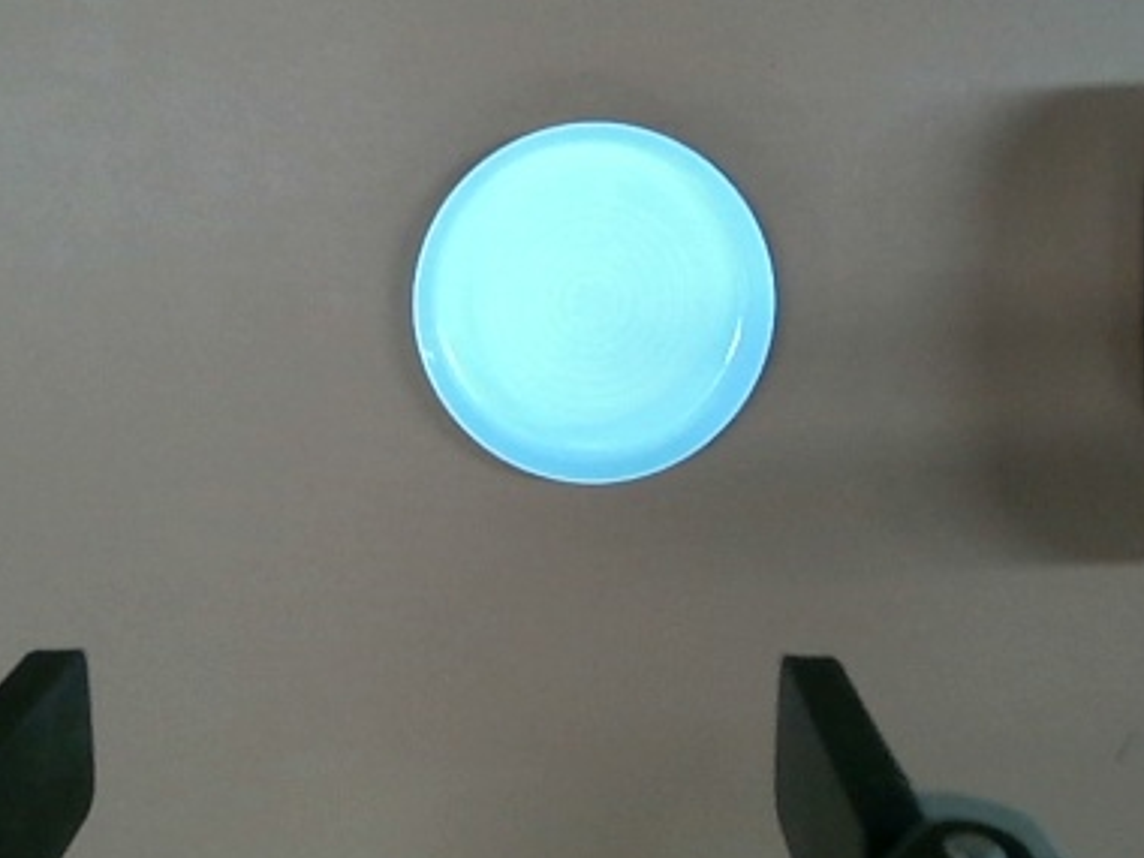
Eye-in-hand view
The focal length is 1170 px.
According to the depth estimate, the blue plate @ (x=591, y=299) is 0.613 m from the camera.
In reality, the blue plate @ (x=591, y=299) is 0.188 m wide.
